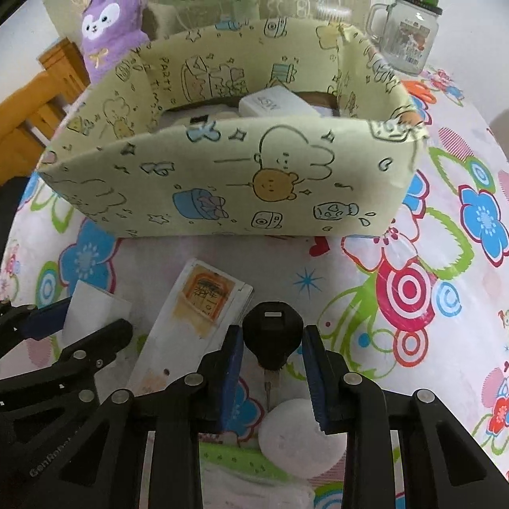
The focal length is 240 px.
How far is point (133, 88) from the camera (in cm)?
13.8
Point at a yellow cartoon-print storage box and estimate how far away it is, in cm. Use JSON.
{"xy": [234, 190], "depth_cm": 10.6}
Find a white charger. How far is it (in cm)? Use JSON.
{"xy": [276, 103], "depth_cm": 16.0}
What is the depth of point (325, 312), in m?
0.15
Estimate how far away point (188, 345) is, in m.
0.13
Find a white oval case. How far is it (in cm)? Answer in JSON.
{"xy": [299, 441], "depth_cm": 11.4}
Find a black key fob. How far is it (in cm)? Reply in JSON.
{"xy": [272, 332], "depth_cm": 11.7}
